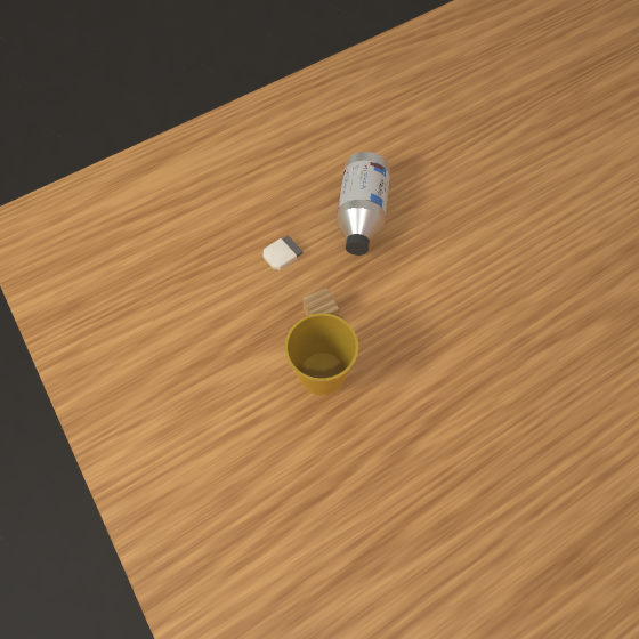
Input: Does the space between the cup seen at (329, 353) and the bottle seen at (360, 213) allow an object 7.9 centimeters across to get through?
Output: Yes
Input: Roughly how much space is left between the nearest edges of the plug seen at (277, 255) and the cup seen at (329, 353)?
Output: About 12.4 centimeters
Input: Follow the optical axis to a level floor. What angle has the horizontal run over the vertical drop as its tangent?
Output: About 26 degrees
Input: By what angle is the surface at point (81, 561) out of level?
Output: About 0 degrees
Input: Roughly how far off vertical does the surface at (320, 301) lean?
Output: About 90 degrees
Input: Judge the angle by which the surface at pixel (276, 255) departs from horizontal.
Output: About 1 degree
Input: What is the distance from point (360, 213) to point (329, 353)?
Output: About 18.2 centimeters
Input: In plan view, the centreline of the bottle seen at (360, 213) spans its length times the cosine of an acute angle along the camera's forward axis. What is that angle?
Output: About 10 degrees
